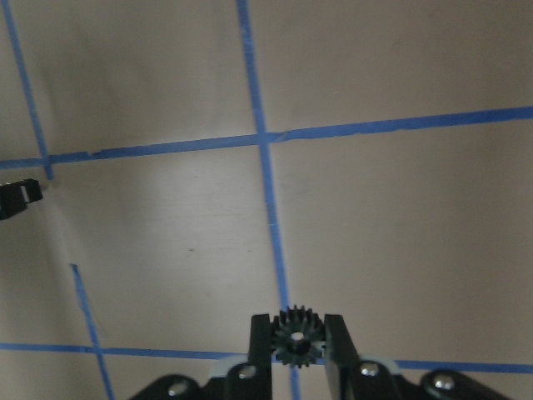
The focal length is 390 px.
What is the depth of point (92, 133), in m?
0.40
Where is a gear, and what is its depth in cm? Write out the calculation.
Position in the image: (298, 335)
Endpoints: (297, 307), (299, 366)
Size in the image = sqrt((299 - 297)^2 + (366 - 307)^2) = 59 px
True size ≈ 2.2 cm
Depth = focal length * true size / size in the image = 390 * 2.2 / 59 = 14.5 cm
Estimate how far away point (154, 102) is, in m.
0.38
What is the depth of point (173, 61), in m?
0.36
